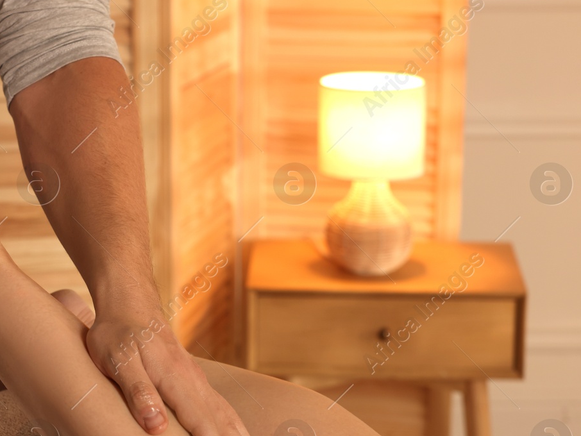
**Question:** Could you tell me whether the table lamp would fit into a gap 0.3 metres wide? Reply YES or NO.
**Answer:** YES

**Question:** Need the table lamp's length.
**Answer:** About 0.34 metres.

